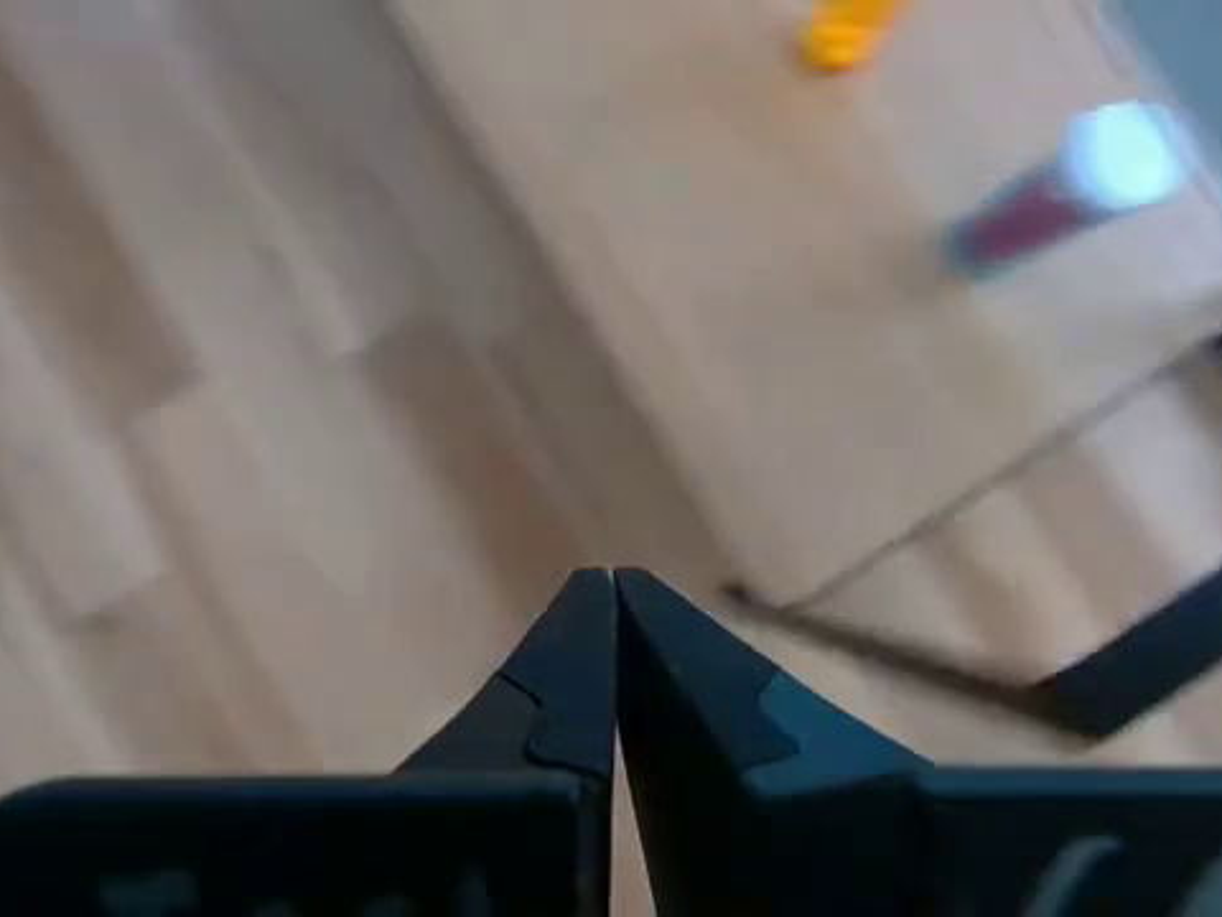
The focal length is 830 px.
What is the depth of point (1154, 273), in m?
0.261
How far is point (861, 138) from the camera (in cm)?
26.2
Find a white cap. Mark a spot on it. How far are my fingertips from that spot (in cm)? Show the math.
Where the fingertips would meet: at (623, 601), depth ≈ 10.9 cm
White cap: at (1123, 166), depth ≈ 19.7 cm
Forward = object depth - fingertip depth = 19.7 - 10.9 = 8.8 cm
Right of the fingertips ≈ 12.9 cm
Down from the fingertips ≈ -8.9 cm
Straight-line distance = √(forward² + right² + down²) = √(8.8² + 12.9² + (-8.9)²) = 18.0 cm
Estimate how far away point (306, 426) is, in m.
0.288
